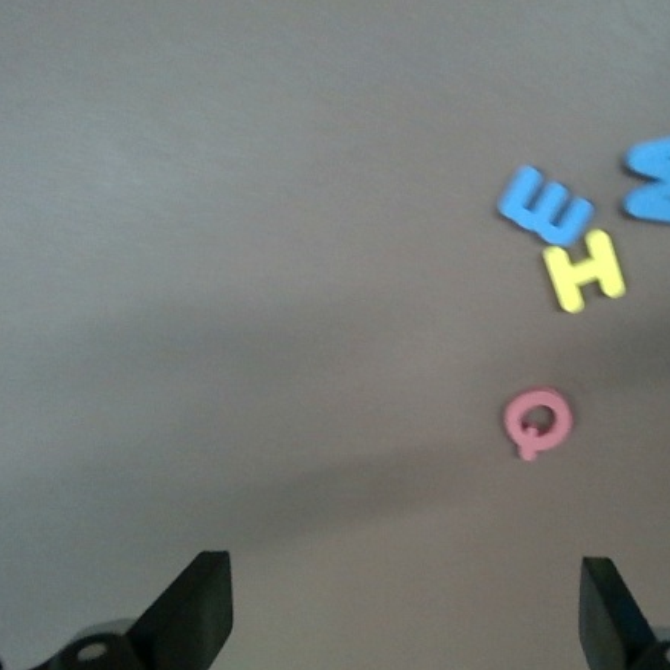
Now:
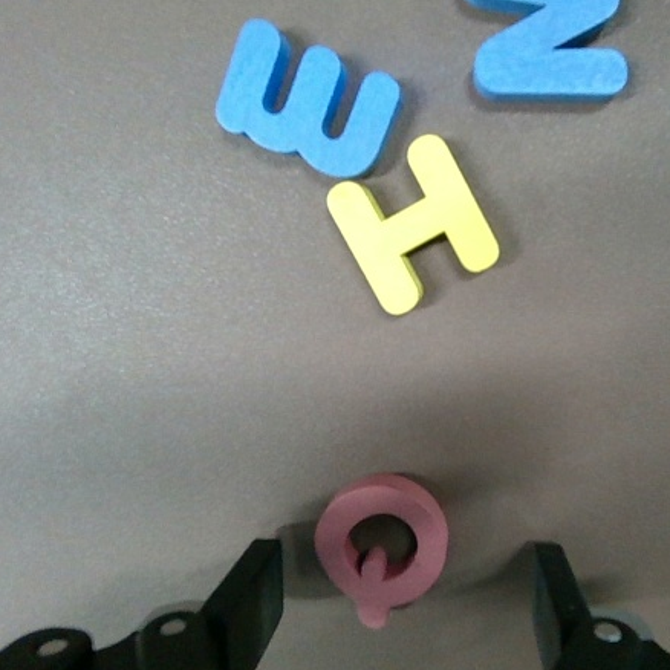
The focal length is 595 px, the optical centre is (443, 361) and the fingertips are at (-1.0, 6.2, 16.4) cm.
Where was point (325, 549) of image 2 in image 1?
[508, 419]
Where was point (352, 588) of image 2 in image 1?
[519, 439]
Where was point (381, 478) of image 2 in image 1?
[545, 387]
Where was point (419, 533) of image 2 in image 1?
[560, 417]
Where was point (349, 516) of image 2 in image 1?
[524, 404]
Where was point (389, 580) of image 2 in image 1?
[538, 437]
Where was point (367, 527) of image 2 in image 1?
[532, 411]
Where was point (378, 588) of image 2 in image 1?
[532, 441]
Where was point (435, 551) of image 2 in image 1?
[566, 426]
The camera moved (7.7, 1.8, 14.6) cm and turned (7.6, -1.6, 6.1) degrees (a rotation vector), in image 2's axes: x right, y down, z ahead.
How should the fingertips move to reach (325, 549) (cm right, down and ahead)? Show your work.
In image 1: (508, 419)
Lens distortion: small
Corrected for the turn = (508, 419) rotated by (-7.6, 1.6, -6.1) degrees = (537, 492)
Shift in x = 537 - 325 = 212 px
Pixels from centre = 537 - 443 = 94 px
Depth = (focal length × move right - pixels from centre × move ahead) / shift = (595 × 7.7 - 94 × 14.6) / 212 = (4581.5 - 1372.4) / 212 = 3209.1 / 212 = 15.1 cm
Right of the camera = (x - centre x) × depth / focal length = (325 - 443) × 15.1 / 595 = -3.0 cm
Down from the camera = (y - centre y) × depth / focal length = (549 - 361) × 15.1 / 595 = 4.8 cm
Offset = (right, down, depth) - fingertips = (-3.0, 4.8, 15.1) - (-1.0, 6.2, 16.4) = (-2.0, -1.4, -1.3) cm
If I closed now, would that point be between the fingertips? maybe
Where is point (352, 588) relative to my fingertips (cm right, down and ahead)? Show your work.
In image 1: (519, 439)
Lens distortion: small
Corrected for the turn = (519, 439) rotated by (-7.6, 1.6, -6.1) degrees = (551, 512)
Shift in x = 551 - 352 = 199 px
Pixels from centre = 551 - 443 = 108 px
Depth = (focal length × move right - pixels from centre × move ahead) / shift = (595 × 7.7 - 108 × 14.6) / 199 = (4581.5 - 1576.8) / 199 = 3004.7 / 199 = 15.1 cm
Right of the camera = (x - centre x) × depth / focal length = (352 - 443) × 15.1 / 595 = -2.3 cm
Down from the camera = (y - centre y) × depth / focal length = (588 - 361) × 15.1 / 595 = 5.8 cm
Offset = (right, down, depth) - fingertips = (-2.3, 5.8, 15.1) - (-1.0, 6.2, 16.4) = (-1.3, -0.4, -1.3) cm
If I closed now, would that point be between the fingertips? yes
